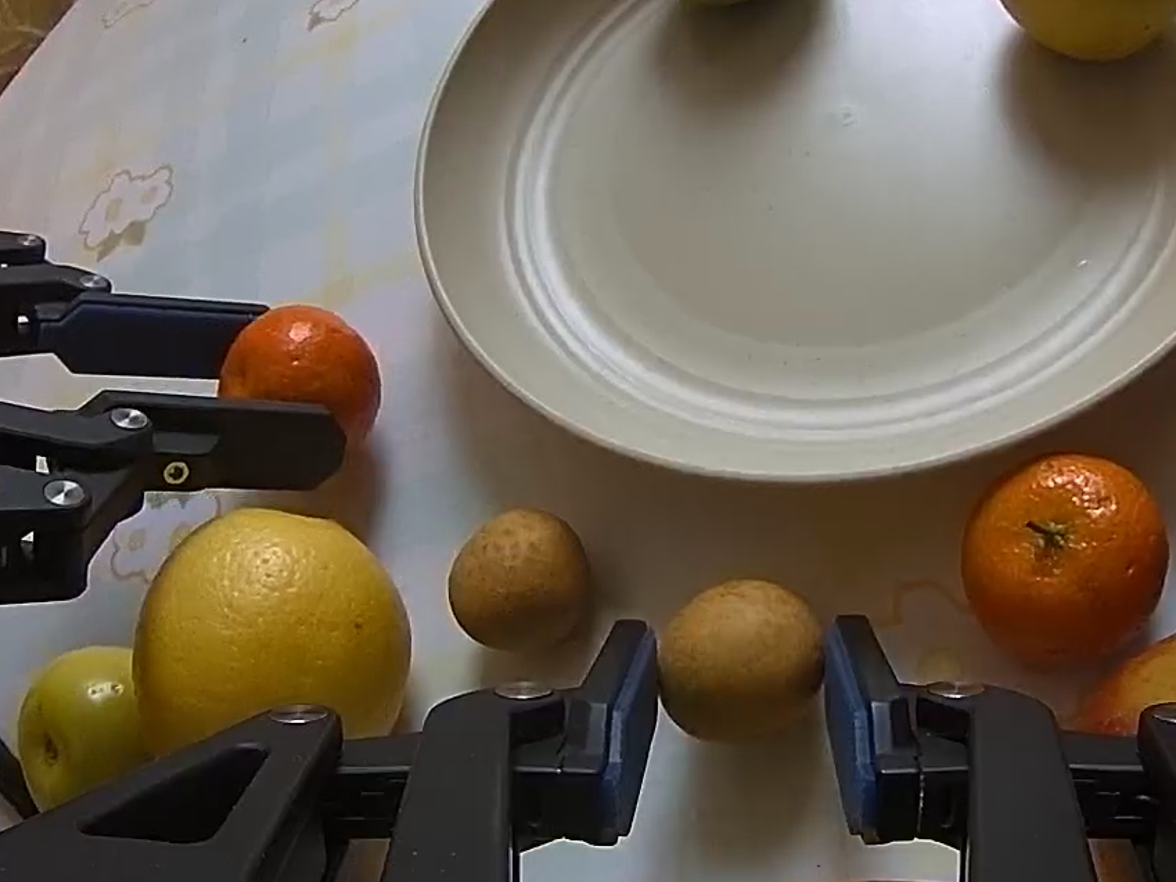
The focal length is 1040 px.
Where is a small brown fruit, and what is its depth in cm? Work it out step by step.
Position in the image: (741, 658)
Opposite edges: (741, 579), (741, 741)
Span in pixels = 741 - 579 = 162 px
True span ~ 2.3 cm
Depth = focal length * true span / span in pixels = 1040 * 2.3 / 162 = 14.8 cm
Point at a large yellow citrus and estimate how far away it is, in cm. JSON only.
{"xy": [270, 634], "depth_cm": 16.4}
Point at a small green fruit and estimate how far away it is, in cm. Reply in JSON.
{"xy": [76, 717], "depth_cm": 17.5}
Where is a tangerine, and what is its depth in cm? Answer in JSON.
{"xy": [312, 367], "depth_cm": 20.8}
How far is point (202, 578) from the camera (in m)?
0.168
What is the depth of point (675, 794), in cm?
18.4
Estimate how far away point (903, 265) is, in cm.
21.6
